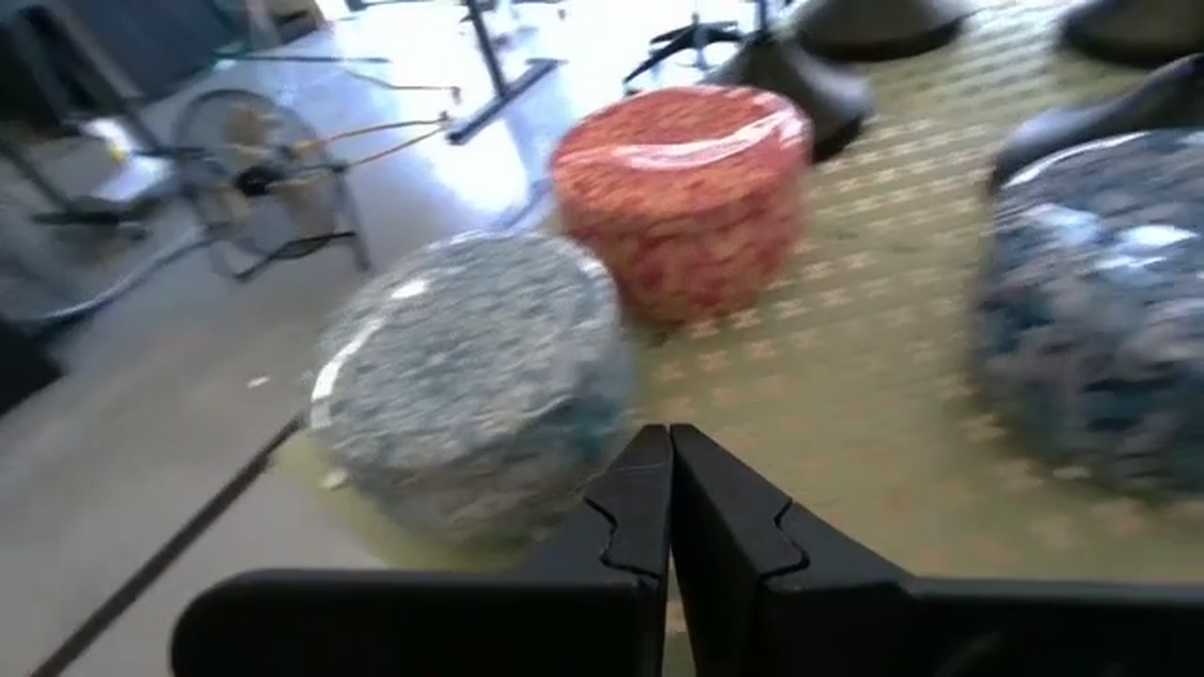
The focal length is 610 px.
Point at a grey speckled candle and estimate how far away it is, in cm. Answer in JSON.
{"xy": [471, 384], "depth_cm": 10.4}
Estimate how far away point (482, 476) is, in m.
0.098
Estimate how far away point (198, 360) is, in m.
1.836
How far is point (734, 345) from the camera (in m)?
0.145
